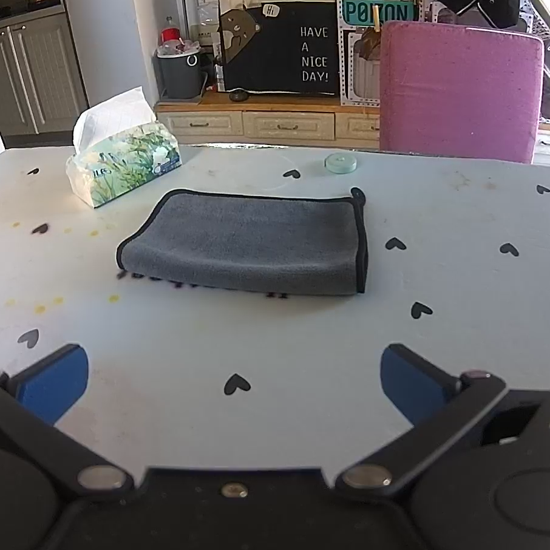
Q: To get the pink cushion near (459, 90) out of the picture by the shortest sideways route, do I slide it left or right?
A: Right.
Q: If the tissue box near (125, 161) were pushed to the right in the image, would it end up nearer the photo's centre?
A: Yes.
